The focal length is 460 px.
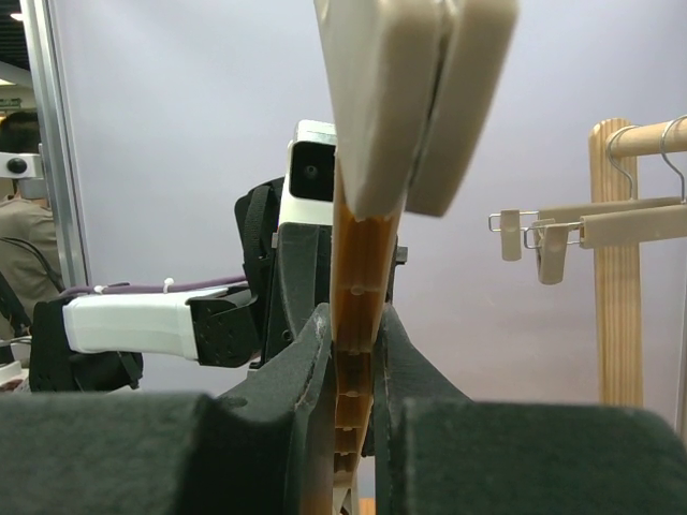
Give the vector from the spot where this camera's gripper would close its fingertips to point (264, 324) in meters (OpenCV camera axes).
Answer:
(-0.059, 0.028, 0.174)

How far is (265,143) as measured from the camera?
71.5cm

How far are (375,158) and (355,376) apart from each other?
0.230 feet

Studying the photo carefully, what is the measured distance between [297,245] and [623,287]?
0.419 metres

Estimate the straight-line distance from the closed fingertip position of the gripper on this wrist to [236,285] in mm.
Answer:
275

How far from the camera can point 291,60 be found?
0.693m

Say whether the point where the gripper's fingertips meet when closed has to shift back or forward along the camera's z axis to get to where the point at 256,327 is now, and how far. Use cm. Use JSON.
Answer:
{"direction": "forward", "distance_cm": 19.9}

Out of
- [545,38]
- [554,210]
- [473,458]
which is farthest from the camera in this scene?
[545,38]

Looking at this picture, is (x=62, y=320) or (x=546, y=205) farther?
(x=546, y=205)

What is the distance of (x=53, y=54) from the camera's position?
69.3cm

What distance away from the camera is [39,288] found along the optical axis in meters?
1.190

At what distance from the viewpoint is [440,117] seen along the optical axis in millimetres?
61

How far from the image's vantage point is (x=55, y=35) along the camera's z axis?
0.696 meters

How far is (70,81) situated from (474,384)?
79.5cm

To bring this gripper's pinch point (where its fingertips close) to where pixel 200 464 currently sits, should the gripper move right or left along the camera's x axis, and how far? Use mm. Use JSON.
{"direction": "left", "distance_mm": 18}

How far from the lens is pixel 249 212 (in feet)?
1.157

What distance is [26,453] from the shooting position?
0.108 feet

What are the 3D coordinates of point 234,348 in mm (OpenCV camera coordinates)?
(-83, 70, 361)

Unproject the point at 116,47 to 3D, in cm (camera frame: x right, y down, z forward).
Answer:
(-33.4, -31.0, 70.1)

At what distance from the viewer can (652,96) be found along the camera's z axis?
0.691 metres

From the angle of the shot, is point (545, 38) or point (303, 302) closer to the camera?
point (303, 302)

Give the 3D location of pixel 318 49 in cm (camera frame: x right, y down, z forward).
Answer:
(-3.6, -31.0, 68.9)

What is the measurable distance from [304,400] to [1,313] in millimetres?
1405

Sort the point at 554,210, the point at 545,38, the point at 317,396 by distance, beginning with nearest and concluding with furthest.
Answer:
the point at 317,396
the point at 554,210
the point at 545,38

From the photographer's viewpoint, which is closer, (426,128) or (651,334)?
(426,128)

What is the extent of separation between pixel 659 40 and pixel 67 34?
89.9 cm

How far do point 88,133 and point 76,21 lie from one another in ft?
0.522
